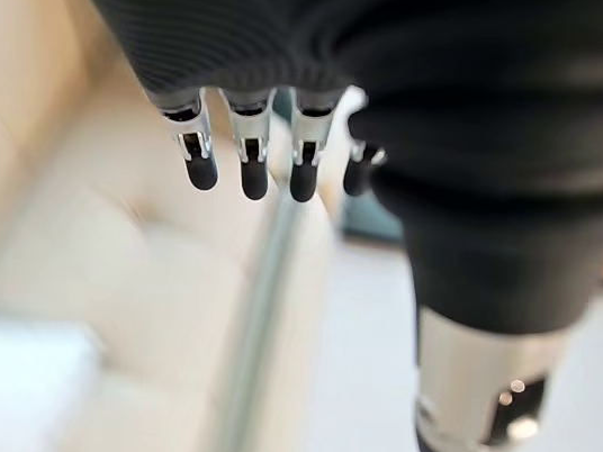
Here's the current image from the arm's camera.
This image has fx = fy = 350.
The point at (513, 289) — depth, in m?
That's 0.060 metres.
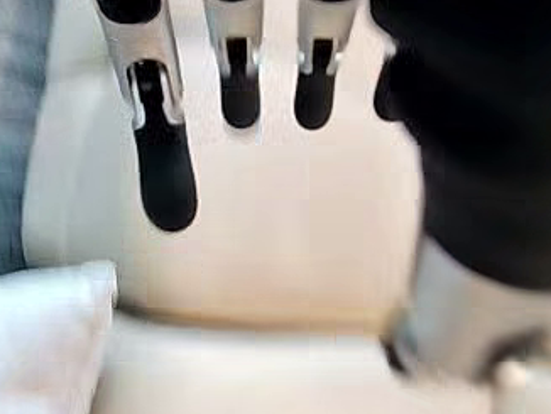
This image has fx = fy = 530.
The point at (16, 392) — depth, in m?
That's 0.353 metres.
